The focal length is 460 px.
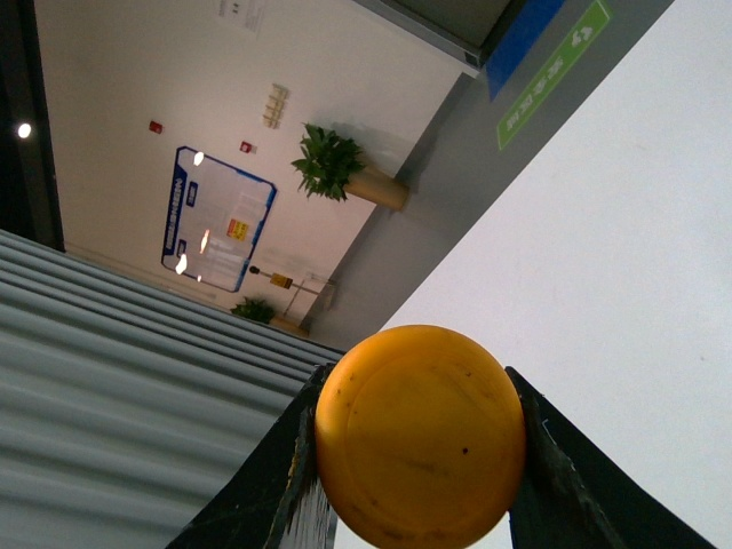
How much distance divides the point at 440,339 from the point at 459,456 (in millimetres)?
20

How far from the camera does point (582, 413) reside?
0.338 meters

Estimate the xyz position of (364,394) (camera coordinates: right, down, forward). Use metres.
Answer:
(0.000, 0.019, 0.078)

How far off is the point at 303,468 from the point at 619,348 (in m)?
0.323

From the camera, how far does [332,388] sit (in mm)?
80

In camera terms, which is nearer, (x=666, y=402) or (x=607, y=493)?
(x=607, y=493)

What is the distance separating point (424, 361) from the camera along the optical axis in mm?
80

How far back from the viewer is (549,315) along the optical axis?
414 mm

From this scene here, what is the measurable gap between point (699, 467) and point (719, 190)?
0.175m

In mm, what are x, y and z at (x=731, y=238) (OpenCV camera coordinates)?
(224, -26, 276)

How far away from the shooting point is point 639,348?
31.0 cm

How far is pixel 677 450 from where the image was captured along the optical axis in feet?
0.859

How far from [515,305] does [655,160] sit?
18.2 cm

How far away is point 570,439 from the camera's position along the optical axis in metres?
0.075

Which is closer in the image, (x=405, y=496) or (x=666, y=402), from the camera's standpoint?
(x=405, y=496)

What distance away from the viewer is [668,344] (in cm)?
29.1

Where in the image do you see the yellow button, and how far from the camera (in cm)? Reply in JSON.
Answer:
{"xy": [419, 434], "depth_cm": 7.6}

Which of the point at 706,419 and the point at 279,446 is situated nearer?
the point at 279,446
